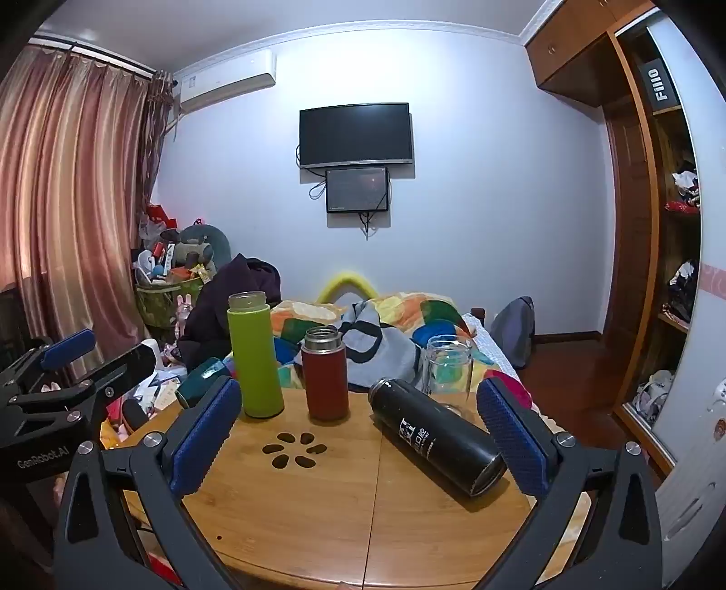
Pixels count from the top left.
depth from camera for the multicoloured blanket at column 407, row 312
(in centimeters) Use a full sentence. From where the picture was taken, the multicoloured blanket at column 407, row 312 is about 105.0 cm away.
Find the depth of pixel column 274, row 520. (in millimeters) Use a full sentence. Pixel column 274, row 520 sits 201 mm from the camera.
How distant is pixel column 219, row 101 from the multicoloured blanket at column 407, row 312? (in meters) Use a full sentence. A string stretched from the multicoloured blanket at column 407, row 312 to pixel column 219, row 101 would measure 2.205 m.
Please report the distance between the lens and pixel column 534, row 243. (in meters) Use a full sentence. In this image, the depth of pixel column 534, row 243 is roughly 1.703 m.
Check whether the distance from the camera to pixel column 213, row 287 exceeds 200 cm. No
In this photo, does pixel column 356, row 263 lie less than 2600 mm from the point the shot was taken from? Yes
